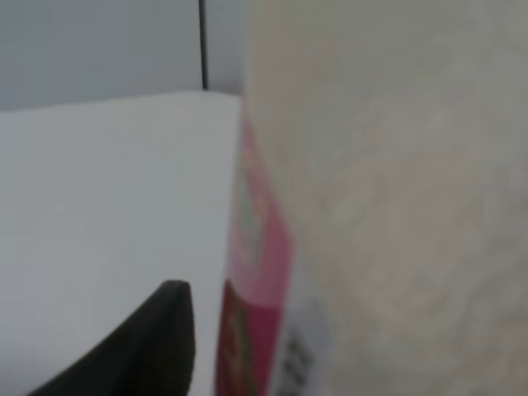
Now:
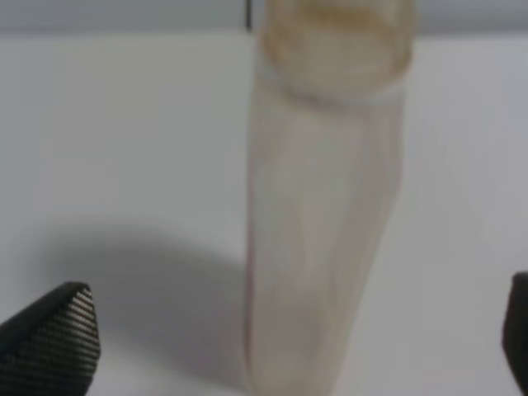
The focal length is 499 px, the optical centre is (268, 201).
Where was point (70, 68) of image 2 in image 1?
out of view
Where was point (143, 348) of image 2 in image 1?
out of view
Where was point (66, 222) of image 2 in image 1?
out of view
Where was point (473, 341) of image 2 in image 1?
out of view
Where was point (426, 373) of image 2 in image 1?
out of view
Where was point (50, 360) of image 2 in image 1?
on the gripper
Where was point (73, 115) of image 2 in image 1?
out of view
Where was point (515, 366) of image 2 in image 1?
on the gripper
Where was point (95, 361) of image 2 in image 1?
on the gripper
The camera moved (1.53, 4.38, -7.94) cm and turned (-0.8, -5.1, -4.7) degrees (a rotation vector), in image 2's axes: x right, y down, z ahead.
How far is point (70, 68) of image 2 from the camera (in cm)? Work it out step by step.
Same point in image 1: out of view, so can't triangulate
Estimated depth ~ 31.5 cm
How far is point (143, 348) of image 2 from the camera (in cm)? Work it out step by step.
Same point in image 1: out of view, so can't triangulate
Estimated depth ~ 20.1 cm
